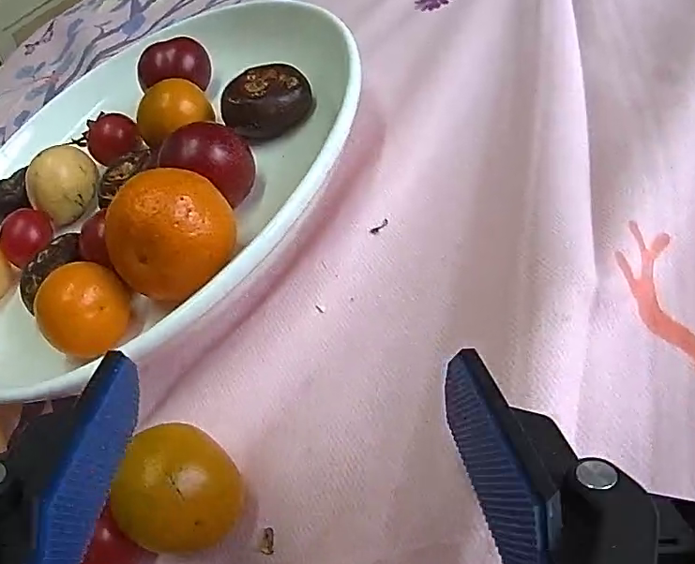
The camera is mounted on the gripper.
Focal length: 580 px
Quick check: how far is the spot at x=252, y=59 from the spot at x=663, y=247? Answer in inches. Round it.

The distance separating the spot at x=252, y=59 and the spot at x=663, y=247 is roughly 9 in.

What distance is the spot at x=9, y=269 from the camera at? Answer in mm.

From the lens, the spot at x=9, y=269 is about 260 mm away.

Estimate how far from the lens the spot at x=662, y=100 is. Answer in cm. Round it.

The spot at x=662, y=100 sits 18 cm from the camera.

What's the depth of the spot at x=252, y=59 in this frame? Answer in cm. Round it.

Looking through the camera, the spot at x=252, y=59 is about 29 cm away.

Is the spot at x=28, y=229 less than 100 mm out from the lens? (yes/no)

No

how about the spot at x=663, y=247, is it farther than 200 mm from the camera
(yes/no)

No

